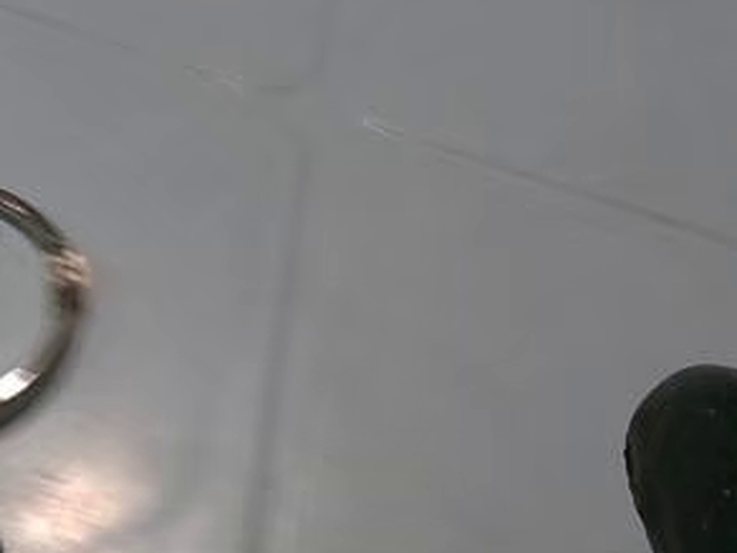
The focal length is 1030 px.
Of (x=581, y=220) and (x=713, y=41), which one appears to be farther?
(x=713, y=41)

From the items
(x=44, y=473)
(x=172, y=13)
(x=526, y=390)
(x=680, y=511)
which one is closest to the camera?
(x=680, y=511)

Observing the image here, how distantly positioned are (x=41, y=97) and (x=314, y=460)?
71 mm

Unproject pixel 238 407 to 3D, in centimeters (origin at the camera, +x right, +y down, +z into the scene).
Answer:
(-1.7, 1.7, 12.9)

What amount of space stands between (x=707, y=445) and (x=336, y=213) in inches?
2.94

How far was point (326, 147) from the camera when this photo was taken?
0.162 m

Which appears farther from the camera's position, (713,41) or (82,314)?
(713,41)

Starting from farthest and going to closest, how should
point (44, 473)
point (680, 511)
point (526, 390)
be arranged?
1. point (526, 390)
2. point (44, 473)
3. point (680, 511)

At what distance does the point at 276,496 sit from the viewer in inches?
4.83

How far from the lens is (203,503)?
120 mm

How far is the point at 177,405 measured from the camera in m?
0.127

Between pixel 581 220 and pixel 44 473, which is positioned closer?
pixel 44 473

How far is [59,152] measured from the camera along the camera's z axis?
0.484ft

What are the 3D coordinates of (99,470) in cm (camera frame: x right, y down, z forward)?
(-3.2, 2.3, 11.9)

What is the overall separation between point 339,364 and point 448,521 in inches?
0.99

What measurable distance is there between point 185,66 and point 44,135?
2.7 centimetres

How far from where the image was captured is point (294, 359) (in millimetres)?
136

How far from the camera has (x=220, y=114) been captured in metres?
0.161

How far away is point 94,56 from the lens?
16.2cm

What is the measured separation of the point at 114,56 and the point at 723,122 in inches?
4.12

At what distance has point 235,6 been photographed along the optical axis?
0.177 metres

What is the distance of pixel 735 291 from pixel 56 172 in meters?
0.103

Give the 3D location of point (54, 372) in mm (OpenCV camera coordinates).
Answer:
(-40, 12, 125)
